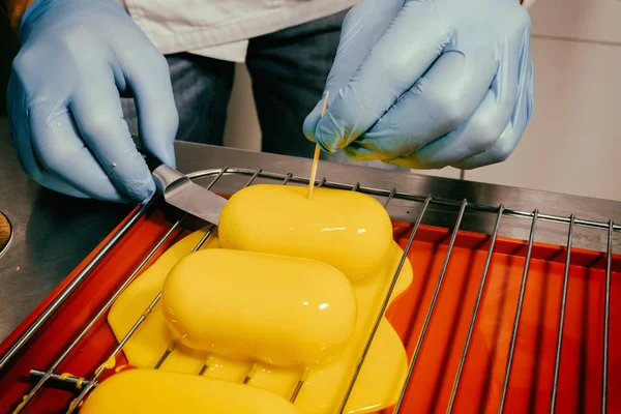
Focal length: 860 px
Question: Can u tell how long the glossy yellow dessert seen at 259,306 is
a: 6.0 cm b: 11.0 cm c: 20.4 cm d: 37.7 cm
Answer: b

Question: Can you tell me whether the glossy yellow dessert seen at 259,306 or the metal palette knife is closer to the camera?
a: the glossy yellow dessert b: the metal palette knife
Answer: a

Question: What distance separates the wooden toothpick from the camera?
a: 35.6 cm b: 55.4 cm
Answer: b

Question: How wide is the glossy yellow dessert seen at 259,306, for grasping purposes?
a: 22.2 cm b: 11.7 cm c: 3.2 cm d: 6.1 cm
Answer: d

